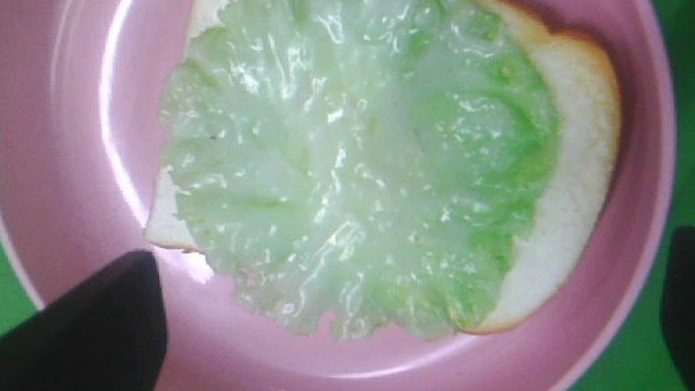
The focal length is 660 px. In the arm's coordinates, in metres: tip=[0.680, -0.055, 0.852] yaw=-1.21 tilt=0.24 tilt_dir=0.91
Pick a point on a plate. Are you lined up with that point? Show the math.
Plate: at (84, 19)
Going straight down, the gripper lands at: (426, 185)
Error right in the picture ≈ -0.112 m
Error up in the picture ≈ 0.046 m
Picture right, in the arm's axes = (cos(yaw), sin(yaw)) = (cos(-1.21), sin(-1.21)) = (0.353, -0.936)
Picture up, in the arm's axes = (-sin(yaw), cos(yaw)) = (0.936, 0.353)
Move = error right × picture right + error up × picture up = -0.112 × (0.353, -0.936) + 0.046 × (0.936, 0.353) = (0.004, 0.121) m
Goal = tip + move = (0.680, -0.055) + (0.004, 0.121) = (0.684, 0.066) m
Length of the move = √(0.004² + 0.121²) = 0.121 m
Lined up (within 0.02 m)? 0.121 ≥ 0.02, so no
